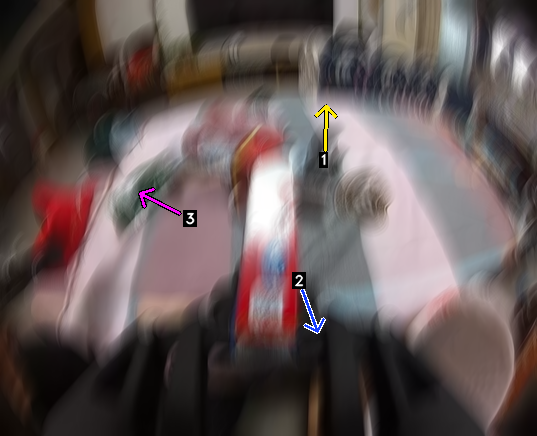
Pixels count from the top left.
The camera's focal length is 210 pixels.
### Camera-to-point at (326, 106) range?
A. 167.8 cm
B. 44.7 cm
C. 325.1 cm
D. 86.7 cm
B. 44.7 cm

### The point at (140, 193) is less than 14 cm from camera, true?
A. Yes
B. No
B. No

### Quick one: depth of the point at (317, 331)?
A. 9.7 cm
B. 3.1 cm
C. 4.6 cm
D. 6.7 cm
D. 6.7 cm

